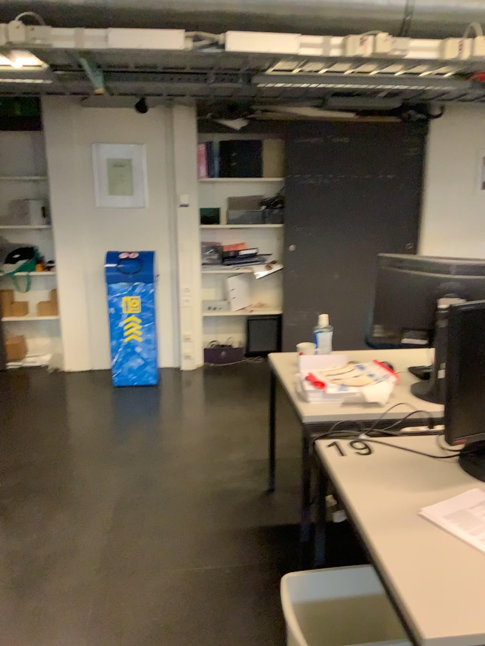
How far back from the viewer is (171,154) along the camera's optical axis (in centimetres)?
439

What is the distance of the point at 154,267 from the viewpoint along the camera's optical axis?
14.8ft

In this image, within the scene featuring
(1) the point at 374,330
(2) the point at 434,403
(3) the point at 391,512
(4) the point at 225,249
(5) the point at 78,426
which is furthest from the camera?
(4) the point at 225,249

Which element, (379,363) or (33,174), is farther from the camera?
(33,174)

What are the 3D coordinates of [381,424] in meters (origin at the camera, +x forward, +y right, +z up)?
(1.88, 0.48, -0.36)

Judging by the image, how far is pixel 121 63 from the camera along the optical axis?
2.86 m

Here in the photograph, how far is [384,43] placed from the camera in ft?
8.46

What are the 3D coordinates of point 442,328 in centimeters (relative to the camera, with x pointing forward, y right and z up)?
(155, 57, -2)

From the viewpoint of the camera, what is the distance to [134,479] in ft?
9.53

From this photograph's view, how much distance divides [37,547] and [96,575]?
1.14 ft

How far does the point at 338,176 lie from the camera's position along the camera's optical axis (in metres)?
4.69

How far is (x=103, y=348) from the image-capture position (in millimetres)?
4812

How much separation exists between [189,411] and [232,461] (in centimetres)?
83

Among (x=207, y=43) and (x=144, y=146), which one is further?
(x=144, y=146)

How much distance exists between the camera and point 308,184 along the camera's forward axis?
15.3ft

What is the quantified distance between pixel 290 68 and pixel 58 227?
243 centimetres

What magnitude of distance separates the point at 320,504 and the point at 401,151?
3696 millimetres

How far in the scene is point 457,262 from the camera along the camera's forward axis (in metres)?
2.08

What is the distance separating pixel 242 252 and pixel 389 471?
11.5ft

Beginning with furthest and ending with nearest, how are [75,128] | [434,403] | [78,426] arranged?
1. [75,128]
2. [78,426]
3. [434,403]

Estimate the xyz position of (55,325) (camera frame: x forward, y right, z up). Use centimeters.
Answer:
(470, -164, -4)

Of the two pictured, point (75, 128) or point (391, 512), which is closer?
point (391, 512)

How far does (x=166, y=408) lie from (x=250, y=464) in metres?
1.03
